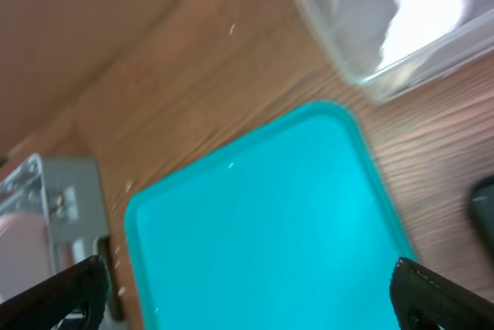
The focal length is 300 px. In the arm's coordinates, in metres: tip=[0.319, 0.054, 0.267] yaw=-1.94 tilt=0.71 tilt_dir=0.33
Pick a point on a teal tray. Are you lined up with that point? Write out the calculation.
Teal tray: at (267, 239)
Spot straight below the gripper: (367, 215)
Offset right in the image ≈ -0.126 m
Offset up in the image ≈ -0.037 m
Image right, in the arm's axes = (cos(yaw), sin(yaw)) = (cos(-1.94), sin(-1.94)) = (-0.361, -0.933)
Image up, in the arm's axes = (-sin(yaw), cos(yaw)) = (0.933, -0.361)
Move = offset right × image right + offset up × image up = -0.126 × (-0.361, -0.933) + (-0.037) × (0.933, -0.361) = (0.011, 0.131) m
Target = tip + move = (0.319, 0.054) + (0.011, 0.131) = (0.330, 0.185) m
Distance to move = √(0.011² + 0.131²) = 0.131 m
Lined up (within 0.02 m)? 0.131 ≥ 0.02, so no
